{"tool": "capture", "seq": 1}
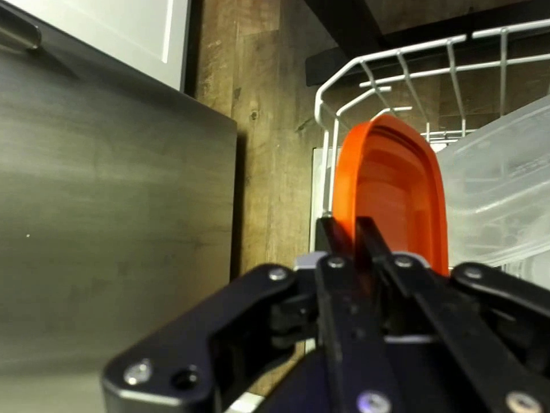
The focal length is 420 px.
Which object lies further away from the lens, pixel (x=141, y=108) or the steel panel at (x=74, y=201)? pixel (x=141, y=108)
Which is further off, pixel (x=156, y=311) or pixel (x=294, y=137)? pixel (x=294, y=137)
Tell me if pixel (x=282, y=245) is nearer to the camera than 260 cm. yes
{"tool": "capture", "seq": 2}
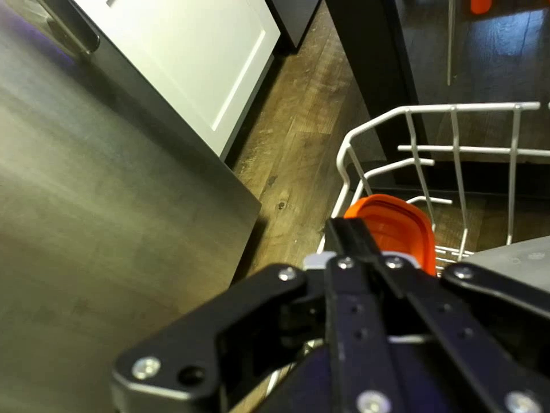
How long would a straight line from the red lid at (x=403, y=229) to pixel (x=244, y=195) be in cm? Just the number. 87.0
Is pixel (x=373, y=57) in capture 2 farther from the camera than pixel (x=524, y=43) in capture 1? no
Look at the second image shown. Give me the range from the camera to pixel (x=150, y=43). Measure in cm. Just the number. 95.5
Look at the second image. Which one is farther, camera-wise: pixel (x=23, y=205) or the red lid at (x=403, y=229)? pixel (x=23, y=205)
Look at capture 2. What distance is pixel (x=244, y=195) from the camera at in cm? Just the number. 107.9
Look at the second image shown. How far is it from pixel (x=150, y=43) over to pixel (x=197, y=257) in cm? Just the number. 50.0
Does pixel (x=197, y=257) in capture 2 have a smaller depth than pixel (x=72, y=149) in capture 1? no
